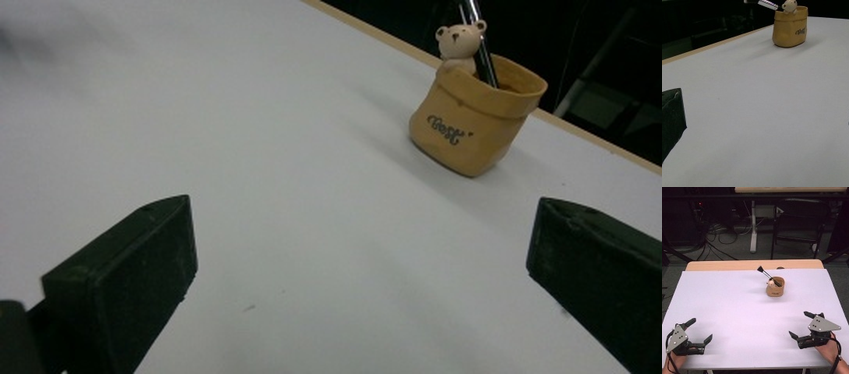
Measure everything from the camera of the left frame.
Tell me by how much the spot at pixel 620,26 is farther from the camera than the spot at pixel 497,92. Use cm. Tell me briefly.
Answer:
98.1 centimetres, approximately.
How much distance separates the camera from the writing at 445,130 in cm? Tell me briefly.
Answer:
About 26.4 centimetres.
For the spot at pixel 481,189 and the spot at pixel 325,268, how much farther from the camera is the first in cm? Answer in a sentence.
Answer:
The gap is 7.8 centimetres.
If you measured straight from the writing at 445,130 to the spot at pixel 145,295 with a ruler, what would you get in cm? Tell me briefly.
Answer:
roughly 24.4 centimetres
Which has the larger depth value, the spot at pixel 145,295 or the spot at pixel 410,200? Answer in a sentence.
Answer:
The spot at pixel 410,200 is the farther one.
